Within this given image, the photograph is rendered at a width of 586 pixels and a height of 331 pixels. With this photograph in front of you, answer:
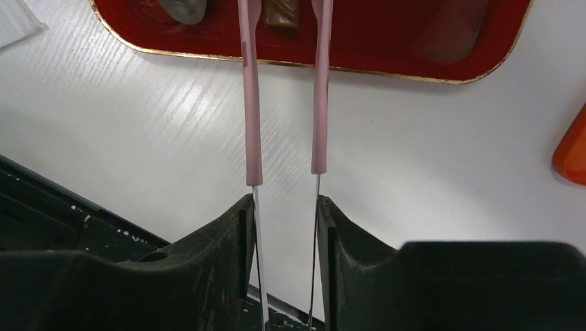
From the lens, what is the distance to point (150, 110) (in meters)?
0.206

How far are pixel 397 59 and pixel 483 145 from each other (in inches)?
3.98

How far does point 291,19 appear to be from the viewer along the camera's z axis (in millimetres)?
167

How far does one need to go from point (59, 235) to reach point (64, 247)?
0.038 ft

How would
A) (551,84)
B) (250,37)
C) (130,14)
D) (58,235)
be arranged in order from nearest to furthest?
(250,37) < (130,14) < (551,84) < (58,235)

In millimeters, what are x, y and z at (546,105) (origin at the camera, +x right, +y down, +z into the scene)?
(185, -44, 214)

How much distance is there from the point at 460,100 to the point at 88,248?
12.43 inches

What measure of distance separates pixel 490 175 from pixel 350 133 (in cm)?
12.4

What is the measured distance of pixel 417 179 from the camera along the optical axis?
0.781ft

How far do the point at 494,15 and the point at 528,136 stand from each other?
0.332ft

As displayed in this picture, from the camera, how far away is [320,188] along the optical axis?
23.9cm

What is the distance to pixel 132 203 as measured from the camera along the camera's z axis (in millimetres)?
239

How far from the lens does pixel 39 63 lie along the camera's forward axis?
18.9 centimetres

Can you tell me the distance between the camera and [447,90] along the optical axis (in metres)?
0.206

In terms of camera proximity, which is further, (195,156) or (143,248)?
(143,248)

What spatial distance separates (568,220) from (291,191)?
0.252 m

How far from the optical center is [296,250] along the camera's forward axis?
268mm

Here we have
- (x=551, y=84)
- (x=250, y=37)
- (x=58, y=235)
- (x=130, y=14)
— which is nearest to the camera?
(x=250, y=37)

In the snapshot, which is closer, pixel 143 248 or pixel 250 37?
pixel 250 37

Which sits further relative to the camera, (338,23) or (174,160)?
(174,160)

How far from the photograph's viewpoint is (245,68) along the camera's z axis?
133 millimetres

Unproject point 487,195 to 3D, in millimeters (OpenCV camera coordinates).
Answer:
(163, 25, 248)

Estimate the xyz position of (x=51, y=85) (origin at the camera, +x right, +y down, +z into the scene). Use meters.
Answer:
(-0.156, -0.052, 0.195)
